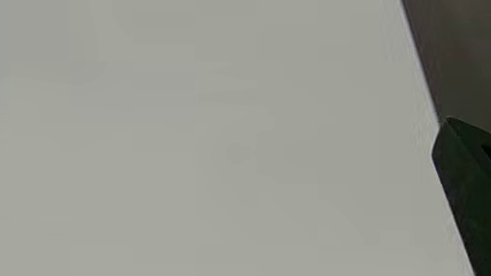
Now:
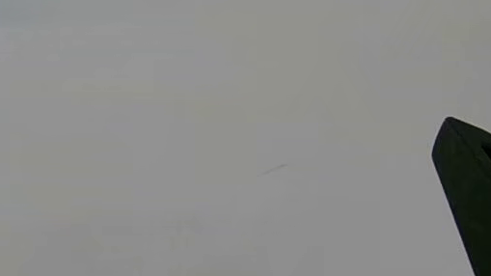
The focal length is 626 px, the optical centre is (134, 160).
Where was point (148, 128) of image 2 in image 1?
[27, 237]
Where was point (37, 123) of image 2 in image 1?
out of view
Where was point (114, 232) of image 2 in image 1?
out of view
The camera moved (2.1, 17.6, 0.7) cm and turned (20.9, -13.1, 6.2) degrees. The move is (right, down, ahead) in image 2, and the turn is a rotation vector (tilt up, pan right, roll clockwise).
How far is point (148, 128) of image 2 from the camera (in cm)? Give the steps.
Match in image 1: (27, 237)
Lens distortion: small
Without the rotation = (27, 237) rotated by (-20.9, 13.1, -6.2) degrees = (192, 494)
Shift in y = 494 - 128 = 366 px
Pixels from centre = 494 - 160 = 334 px
Depth = (focal length * move down - pixels from centre * move ahead) / shift = (626 * 17.6 - 334 * 0.7) / 366 = (11017.6 - 233.8) / 366 = 10783.8 / 366 = 29.5 cm
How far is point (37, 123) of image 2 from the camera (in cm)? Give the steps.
Match in image 1: out of view, so can't triangulate
Depth by eye: about 30.2 cm
